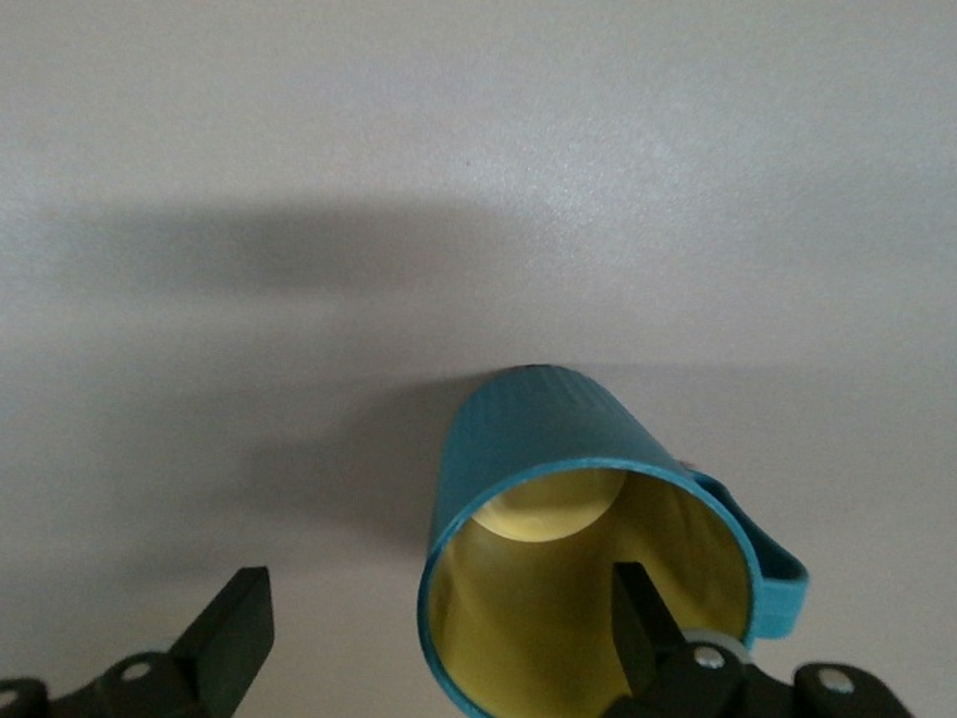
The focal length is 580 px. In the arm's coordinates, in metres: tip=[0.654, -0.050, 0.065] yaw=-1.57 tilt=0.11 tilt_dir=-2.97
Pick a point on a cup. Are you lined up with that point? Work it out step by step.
Cup: pixel (574, 516)
Going straight down, the gripper lands at: (444, 572)
Gap right in the picture ≈ 0.050 m
Gap up in the picture ≈ -0.021 m, after correcting for the viewing angle (in raw pixels, the point is above the landing spot)
Picture right, in the arm's axes = (cos(yaw), sin(yaw)) = (cos(-1.57), sin(-1.57)) = (0.001, -1.000)
Picture up, in the arm's axes = (-sin(yaw), cos(yaw)) = (1.000, 0.001)
Move = gap right × picture right + gap up × picture up = 0.050 × (0.001, -1.000) + (-0.021) × (1.000, 0.001) = (-0.021, -0.050) m
New position = tip + move = (0.654, -0.050) + (-0.021, -0.050) = (0.633, -0.100) m
Length of the move = √((-0.021)² + (-0.050)²) = 0.054 m
Lined up (within 0.02 m)? 0.054 ≥ 0.02, so no
